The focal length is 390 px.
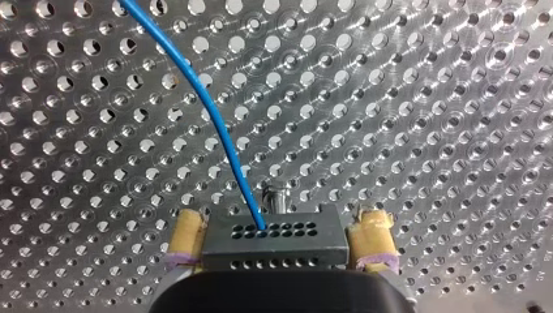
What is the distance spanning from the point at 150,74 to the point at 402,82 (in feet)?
0.479

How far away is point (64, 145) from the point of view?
9.61 inches

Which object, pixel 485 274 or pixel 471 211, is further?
pixel 485 274

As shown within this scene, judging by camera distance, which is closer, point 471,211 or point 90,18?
point 90,18

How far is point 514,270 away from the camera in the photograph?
0.300 meters

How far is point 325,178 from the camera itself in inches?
10.20

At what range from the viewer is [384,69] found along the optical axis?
0.227m

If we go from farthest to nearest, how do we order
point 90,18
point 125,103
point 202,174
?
1. point 202,174
2. point 125,103
3. point 90,18

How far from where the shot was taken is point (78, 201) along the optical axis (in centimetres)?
26.3

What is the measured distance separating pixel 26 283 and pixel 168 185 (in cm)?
14.5

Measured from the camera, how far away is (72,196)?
26.1cm

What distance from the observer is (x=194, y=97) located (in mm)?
232

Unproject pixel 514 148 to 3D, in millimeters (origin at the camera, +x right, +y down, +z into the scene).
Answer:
(151, -12, 253)

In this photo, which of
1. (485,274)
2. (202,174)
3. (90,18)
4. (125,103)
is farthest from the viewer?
(485,274)

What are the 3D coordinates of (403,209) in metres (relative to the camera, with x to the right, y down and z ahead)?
(0.087, 0.029, 0.272)

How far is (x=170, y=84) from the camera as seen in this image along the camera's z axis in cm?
22.8

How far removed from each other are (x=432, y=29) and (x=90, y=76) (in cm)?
19.4

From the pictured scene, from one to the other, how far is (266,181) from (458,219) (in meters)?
0.138

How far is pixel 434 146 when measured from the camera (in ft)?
0.823

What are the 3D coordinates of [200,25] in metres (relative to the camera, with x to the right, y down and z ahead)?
(-0.042, -0.077, 0.214)

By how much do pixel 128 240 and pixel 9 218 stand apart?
79 mm

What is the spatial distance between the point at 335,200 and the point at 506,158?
11.3 cm

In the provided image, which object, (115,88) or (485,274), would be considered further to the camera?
(485,274)
